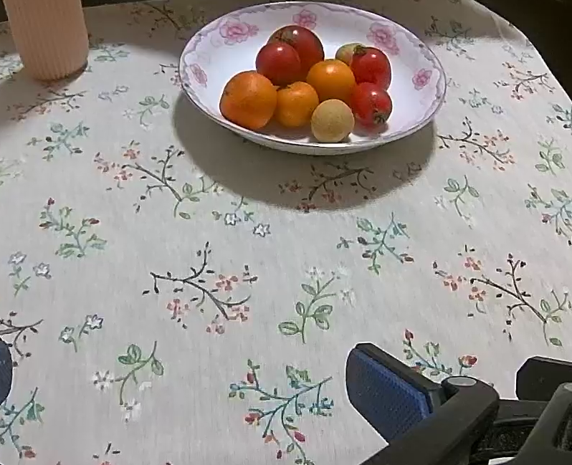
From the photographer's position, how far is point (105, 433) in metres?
0.22

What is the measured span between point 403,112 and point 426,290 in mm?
134

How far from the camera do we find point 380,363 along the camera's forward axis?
0.416 feet

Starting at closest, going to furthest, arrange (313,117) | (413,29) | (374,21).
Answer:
(313,117), (374,21), (413,29)

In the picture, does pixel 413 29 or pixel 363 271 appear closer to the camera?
pixel 363 271

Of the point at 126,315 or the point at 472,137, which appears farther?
the point at 472,137

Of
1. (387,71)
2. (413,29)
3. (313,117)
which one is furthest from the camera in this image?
(413,29)

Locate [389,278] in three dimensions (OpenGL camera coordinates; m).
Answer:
(0.056, -0.024, -0.282)

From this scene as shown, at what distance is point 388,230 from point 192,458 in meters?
0.17

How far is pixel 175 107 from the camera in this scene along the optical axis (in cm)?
36.7

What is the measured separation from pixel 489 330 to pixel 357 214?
10.2 cm

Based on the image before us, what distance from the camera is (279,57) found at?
33.0cm

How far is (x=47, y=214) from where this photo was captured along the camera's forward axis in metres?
0.29

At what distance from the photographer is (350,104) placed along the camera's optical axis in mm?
343

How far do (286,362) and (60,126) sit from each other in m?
0.23

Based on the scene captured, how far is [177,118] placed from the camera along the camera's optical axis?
0.36 meters

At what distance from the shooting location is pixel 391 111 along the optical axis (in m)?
0.34

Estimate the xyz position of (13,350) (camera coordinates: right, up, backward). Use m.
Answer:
(-0.133, -0.060, -0.236)

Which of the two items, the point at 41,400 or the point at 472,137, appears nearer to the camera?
the point at 41,400

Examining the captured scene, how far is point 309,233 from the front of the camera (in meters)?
0.30

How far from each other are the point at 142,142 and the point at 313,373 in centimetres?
19.1

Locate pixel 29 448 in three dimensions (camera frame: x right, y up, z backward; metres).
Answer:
(-0.111, -0.099, -0.206)

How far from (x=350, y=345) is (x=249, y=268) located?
68mm
